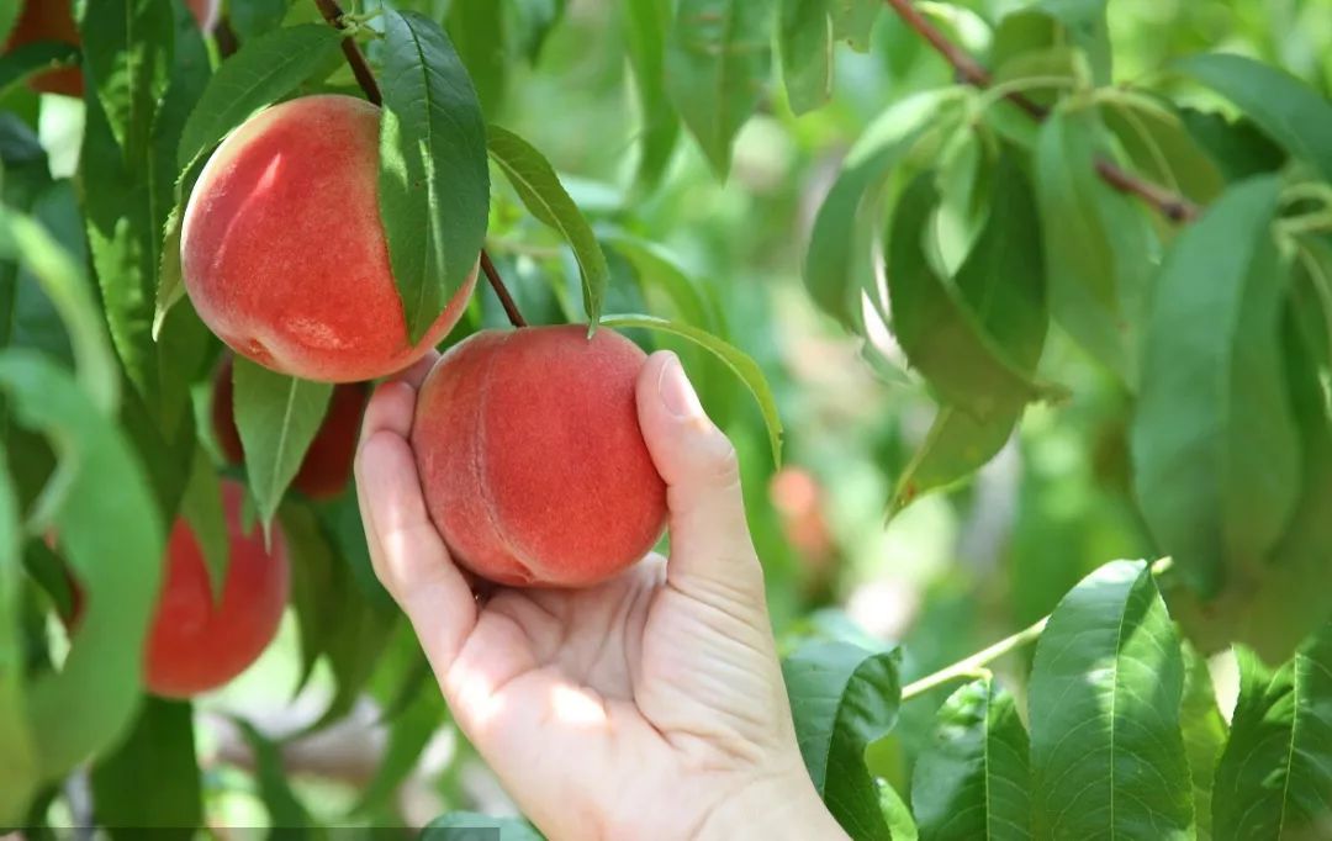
Operator: What's the difference between how far the thin twig near (974, 661) is and how far the ripe peach near (301, 247) is from the camera? A rough figure will do. Write numbers in words.
Robot: fourteen centimetres
Operator: What's the camera depth reading for the spot at (532, 639)? A rough figure will do. Write numbers in words.
Robot: seventy-one centimetres
Operator: how far is the ripe peach near (301, 247) from the thin twig near (974, 661) in real life
A rough figure will do. Write numbers in words.
Robot: twenty-seven centimetres
Operator: Can you tell how far the spot at (1020, 204) is from the camera? A rough figure will do. Write numbers in words.
Robot: eighty centimetres
Operator: What depth does the camera see the spot at (1196, 501) at? A rough figure will do. Write numbers in words.
Robot: fifty-six centimetres
Operator: What's the distance to the spot at (435, 128) from the camera position? A rough figure will do. Write numbers in words.
Robot: sixty-two centimetres
Operator: how far between the spot at (435, 128) and the spot at (1196, 501)
A rough figure will do. Write numbers in words.
Robot: twenty-one centimetres
Operator: What's the spatial distance between the spot at (1020, 204) and the spot at (532, 639)? A rough figure will do. Write numbers in words.
Robot: twenty-two centimetres
